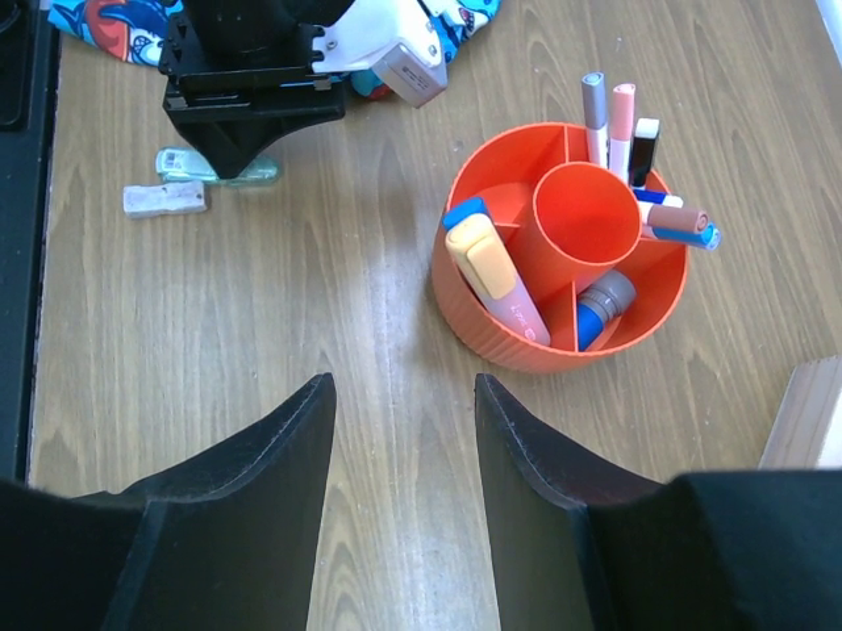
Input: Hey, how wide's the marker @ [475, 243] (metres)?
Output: 0.022 m.
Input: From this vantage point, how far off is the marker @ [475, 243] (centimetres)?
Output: 23.5 cm.
